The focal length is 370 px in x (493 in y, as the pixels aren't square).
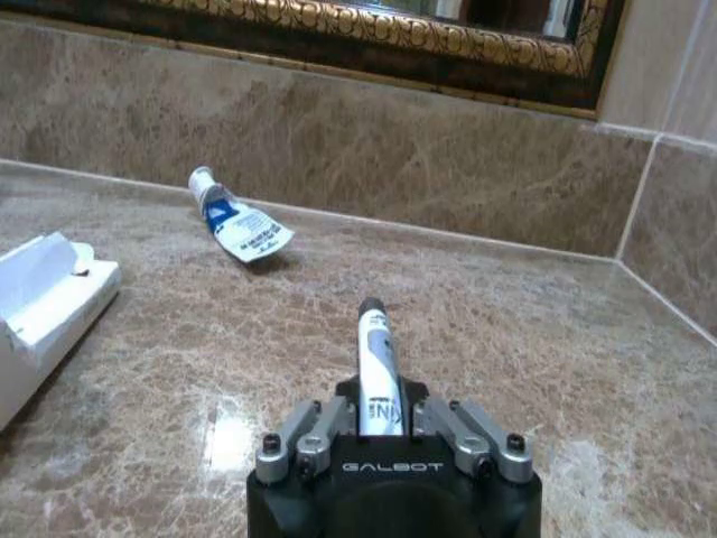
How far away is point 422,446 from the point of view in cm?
13.5

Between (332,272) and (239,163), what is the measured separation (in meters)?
0.19

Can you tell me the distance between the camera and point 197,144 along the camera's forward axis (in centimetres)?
44.1

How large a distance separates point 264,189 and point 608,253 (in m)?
0.45

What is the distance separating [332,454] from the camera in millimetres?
131

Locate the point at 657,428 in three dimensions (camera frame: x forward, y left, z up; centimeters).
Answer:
(23.9, -19.7, -7.5)

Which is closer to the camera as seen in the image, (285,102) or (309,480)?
(309,480)

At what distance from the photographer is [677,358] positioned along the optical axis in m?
0.31

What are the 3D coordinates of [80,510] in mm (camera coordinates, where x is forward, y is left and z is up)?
(154, 119, -74)

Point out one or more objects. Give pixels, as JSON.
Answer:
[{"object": "small white tube", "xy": [375, 354]}]

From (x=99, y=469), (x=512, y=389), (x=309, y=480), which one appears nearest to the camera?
(x=309, y=480)

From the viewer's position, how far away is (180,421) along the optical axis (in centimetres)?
19.5

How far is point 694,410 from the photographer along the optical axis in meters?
0.26

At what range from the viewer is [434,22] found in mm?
387

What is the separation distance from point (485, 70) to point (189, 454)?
0.40 m

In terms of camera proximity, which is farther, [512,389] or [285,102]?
[285,102]

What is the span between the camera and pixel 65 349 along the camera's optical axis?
0.21 m

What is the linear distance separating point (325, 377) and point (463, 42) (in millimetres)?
313
